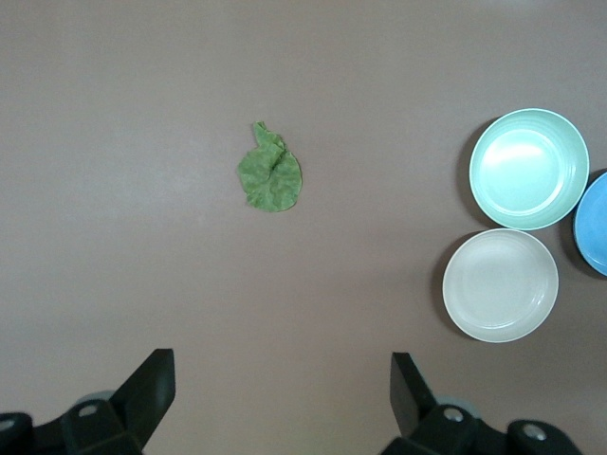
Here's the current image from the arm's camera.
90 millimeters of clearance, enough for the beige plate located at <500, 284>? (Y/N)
N

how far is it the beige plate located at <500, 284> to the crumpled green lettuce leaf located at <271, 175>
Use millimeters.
The distance is about 439 millimeters.

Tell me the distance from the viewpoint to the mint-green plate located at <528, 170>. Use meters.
I'd say 0.618 meters.

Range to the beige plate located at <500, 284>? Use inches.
Close to 25.2 inches.

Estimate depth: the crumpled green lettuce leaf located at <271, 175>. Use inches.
It's about 24.2 inches away.

